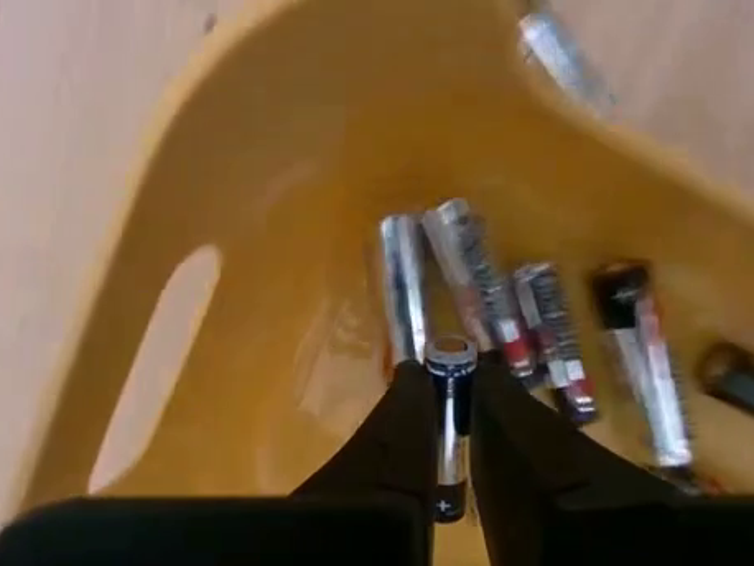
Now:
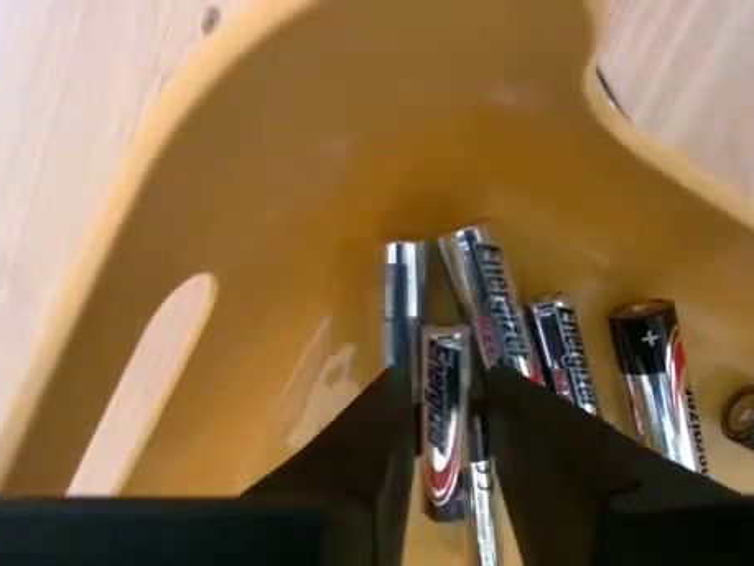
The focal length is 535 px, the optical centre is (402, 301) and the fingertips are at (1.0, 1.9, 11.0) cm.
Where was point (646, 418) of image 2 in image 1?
[625, 372]
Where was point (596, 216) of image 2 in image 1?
[568, 188]
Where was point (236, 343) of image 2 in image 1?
[243, 319]
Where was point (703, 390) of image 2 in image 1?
[679, 345]
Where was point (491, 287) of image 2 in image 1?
[469, 257]
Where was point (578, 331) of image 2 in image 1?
[560, 291]
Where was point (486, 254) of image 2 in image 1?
[466, 227]
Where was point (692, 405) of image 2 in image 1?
[669, 357]
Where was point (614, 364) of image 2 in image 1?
[597, 320]
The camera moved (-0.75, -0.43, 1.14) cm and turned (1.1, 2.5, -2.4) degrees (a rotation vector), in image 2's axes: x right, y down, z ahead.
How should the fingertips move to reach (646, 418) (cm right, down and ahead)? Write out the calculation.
In image 1: (625, 372)
Lens distortion: small
With the camera's turn undone = (625, 372) rotated by (-1.1, -2.5, 2.4) degrees = (595, 390)
Disparity in x = 595 − 646 = -51 px
Pixels from centre = 595 − 402 = 193 px
Depth = (focal length × move right − pixels from centre × move ahead) ÷ disparity = (535 × (-0.75) − 193 × 1.14) ÷ (-51) = (-401.25 − 220.02) ÷ (-51) = -621.27 ÷ (-51) = 12.2 cm
Right of the camera = (x − centre x) × depth ÷ focal length = (646 − 402) × 12.2 ÷ 535 = 5.6 cm
Down from the camera = (y − centre y) × depth ÷ focal length = (418 − 301) × 12.2 ÷ 535 = 2.7 cm
From the fingertips = (right, down, depth) − fingertips = (5.6, 2.7, 12.2) − (1.0, 1.9, 11.0) = (4.6, 0.8, 1.2) cm
Between the fingers? maybe
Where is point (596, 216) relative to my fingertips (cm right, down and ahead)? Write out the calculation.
In image 1: (568, 188)
Lens distortion: small
With the camera's turn undone = (568, 188) rotated by (-1.1, -2.5, 2.4) degrees = (546, 206)
Disparity in x = 546 − 596 = -50 px
Pixels from centre = 546 − 402 = 144 px
Depth = (focal length × move right − pixels from centre × move ahead) ÷ disparity = (535 × (-0.75) − 144 × 1.14) ÷ (-50) = (-401.25 − 164.16) ÷ (-50) = -565.41 ÷ (-50) = 11.3 cm
Right of the camera = (x − centre x) × depth ÷ focal length = (596 − 402) × 11.3 ÷ 535 = 4.1 cm
Down from the camera = (y − centre y) × depth ÷ focal length = (216 − 301) × 11.3 ÷ 535 = -1.8 cm
From the fingertips = (right, down, depth) − fingertips = (4.1, -1.8, 11.3) − (1.0, 1.9, 11.0) = (3.1, -3.7, 0.3) cm
Between the fingers? no
